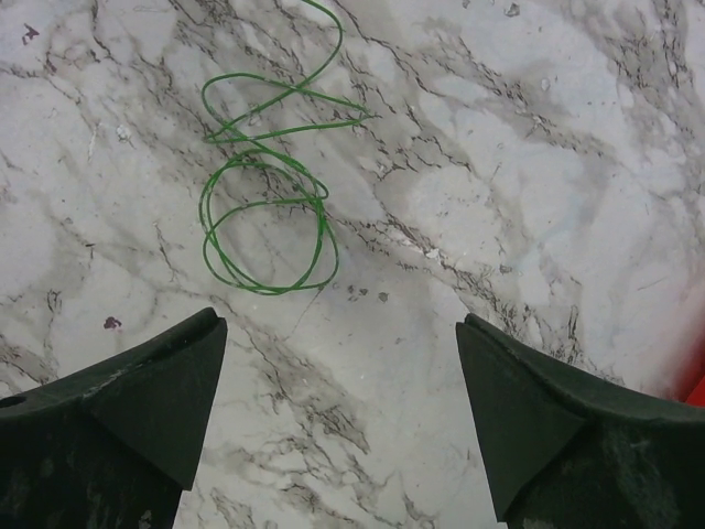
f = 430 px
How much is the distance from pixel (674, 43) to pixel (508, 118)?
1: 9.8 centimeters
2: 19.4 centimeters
1
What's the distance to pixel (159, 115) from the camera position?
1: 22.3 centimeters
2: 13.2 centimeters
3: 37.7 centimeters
1
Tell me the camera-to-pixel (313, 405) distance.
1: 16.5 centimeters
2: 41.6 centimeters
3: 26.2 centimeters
3
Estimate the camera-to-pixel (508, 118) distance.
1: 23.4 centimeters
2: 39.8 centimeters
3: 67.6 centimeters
1
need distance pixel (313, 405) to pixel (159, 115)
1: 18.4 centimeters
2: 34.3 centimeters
1
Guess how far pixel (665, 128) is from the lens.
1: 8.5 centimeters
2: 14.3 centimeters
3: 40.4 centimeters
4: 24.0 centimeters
4
